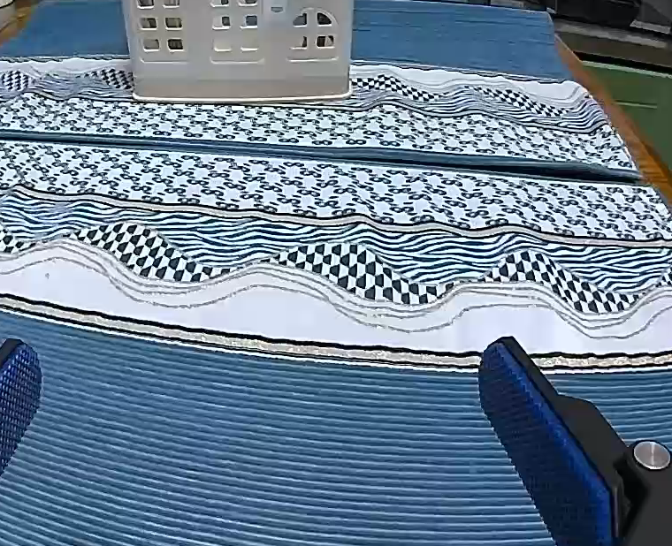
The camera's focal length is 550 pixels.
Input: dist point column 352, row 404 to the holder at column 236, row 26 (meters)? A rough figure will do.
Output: 0.30 m
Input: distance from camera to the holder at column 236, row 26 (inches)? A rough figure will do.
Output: 15 in
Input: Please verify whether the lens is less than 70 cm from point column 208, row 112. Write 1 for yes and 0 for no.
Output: 1
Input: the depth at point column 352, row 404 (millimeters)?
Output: 249 mm
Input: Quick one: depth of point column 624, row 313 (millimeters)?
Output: 293 mm
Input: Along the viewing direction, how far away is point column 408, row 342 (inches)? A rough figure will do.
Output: 11 in
